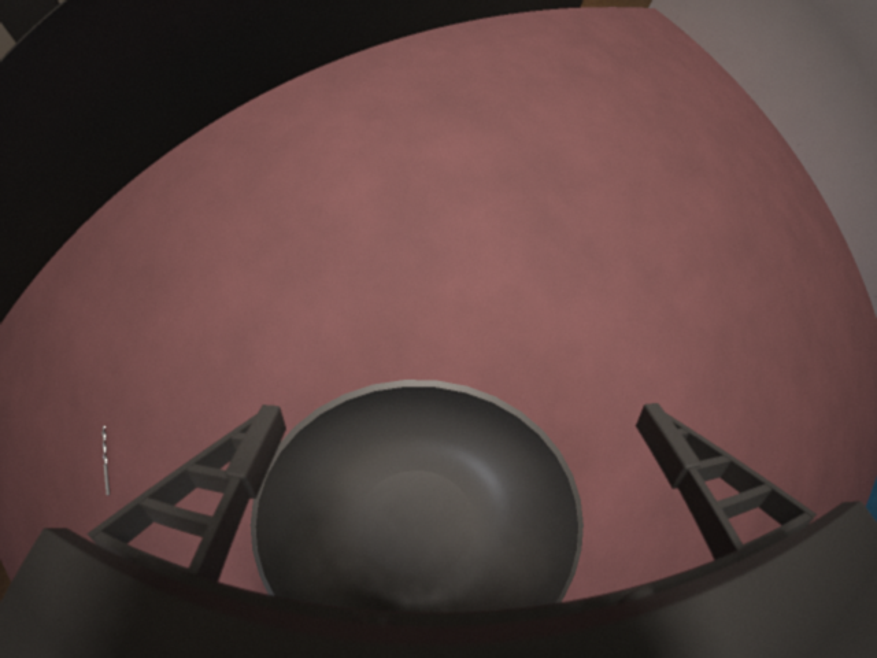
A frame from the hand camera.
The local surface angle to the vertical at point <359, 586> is 58 degrees.
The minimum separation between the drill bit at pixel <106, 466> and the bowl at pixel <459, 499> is 15 cm.
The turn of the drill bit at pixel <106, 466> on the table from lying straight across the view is 87 degrees.
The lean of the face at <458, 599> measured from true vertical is 56 degrees.
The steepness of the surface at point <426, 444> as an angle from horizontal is 31 degrees.
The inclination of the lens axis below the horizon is 77 degrees.
